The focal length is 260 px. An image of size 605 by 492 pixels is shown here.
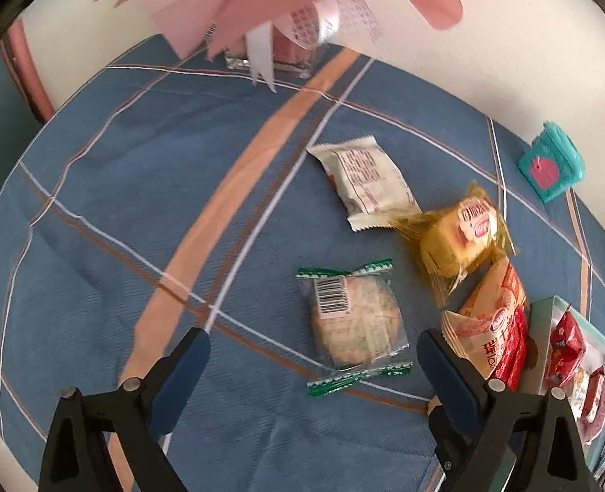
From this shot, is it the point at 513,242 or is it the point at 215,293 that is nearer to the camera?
the point at 215,293

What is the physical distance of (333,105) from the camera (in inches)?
8.88

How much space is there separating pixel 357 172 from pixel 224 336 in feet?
0.463

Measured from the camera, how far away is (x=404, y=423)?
0.127 metres

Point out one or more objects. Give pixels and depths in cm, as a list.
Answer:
- blue plaid tablecloth (125, 223): 16.1 cm
- white packet (364, 181): 17.3 cm

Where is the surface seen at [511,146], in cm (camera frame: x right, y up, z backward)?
(29.8, 15.0, -25.6)

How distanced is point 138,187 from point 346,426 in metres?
0.229

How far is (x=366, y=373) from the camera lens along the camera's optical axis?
5.18 inches

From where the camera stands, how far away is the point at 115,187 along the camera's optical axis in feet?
0.564

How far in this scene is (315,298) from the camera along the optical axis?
0.451 ft

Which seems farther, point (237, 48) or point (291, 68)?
point (291, 68)

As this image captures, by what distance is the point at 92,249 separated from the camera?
15.0cm

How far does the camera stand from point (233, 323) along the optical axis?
14.4 cm

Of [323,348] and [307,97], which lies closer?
[323,348]

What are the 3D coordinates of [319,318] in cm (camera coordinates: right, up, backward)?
(0.9, -3.9, -13.2)

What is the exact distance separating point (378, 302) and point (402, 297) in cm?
3.4

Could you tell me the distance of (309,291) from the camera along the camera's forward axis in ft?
0.514

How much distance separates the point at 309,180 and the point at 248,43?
0.452 ft
